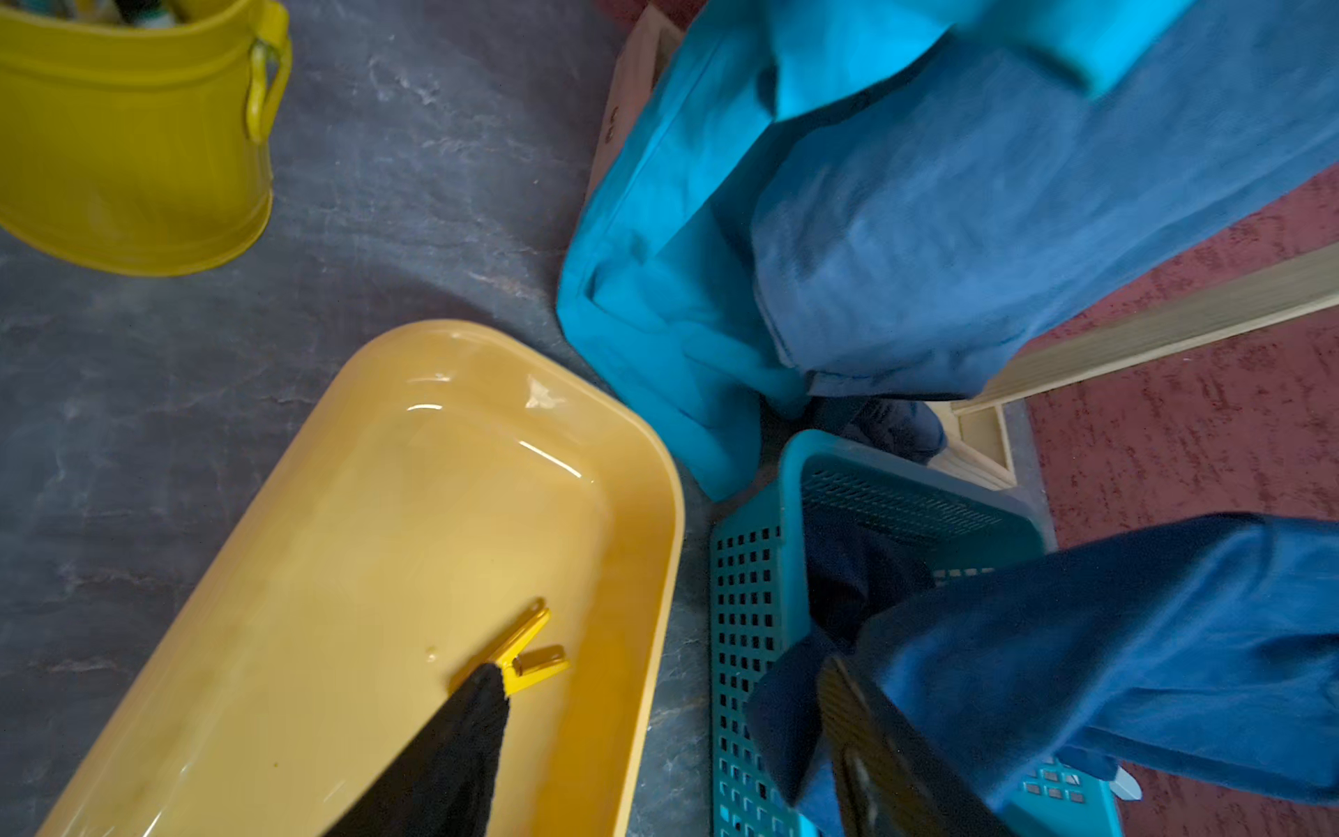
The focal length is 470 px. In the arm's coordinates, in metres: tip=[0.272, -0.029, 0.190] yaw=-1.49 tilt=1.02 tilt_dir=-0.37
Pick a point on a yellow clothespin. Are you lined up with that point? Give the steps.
Yellow clothespin: at (532, 667)
Spot straight below the gripper: (461, 655)
Gap right in the picture ≈ 0.034 m
Gap up in the picture ≈ -0.006 m
Picture right, in the arm's axes = (cos(yaw), sin(yaw)) = (cos(-1.49), sin(-1.49)) = (0.081, -0.997)
Picture up, in the arm's axes = (-sin(yaw), cos(yaw)) = (0.997, 0.081)
Move = gap right × picture right + gap up × picture up = 0.034 × (0.081, -0.997) + (-0.006) × (0.997, 0.081) = (-0.003, -0.034) m
Target = tip + move = (0.272, -0.029) + (-0.003, -0.034) = (0.269, -0.063) m
Length of the move = √((-0.003)² + (-0.034)²) = 0.034 m
Lined up (within 0.02 m)? 0.034 ≥ 0.02, so no
